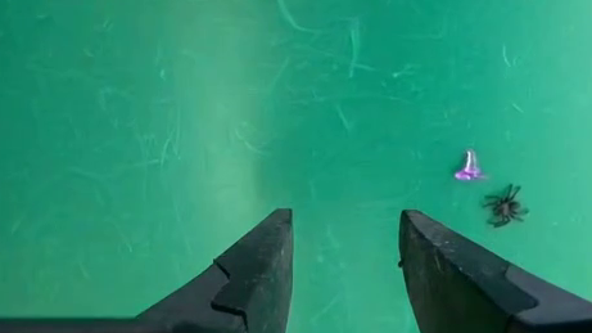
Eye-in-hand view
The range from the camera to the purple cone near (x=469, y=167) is 300 mm.
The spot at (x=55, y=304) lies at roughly 313 mm from the camera.
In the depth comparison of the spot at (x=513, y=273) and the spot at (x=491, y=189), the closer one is the spot at (x=513, y=273).
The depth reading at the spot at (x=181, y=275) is 310 mm.
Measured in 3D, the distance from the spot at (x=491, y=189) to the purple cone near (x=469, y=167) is 24 mm.
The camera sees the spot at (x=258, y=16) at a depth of 295 mm.
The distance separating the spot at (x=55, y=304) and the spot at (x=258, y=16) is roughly 255 mm.
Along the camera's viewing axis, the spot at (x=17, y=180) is 306 mm out.
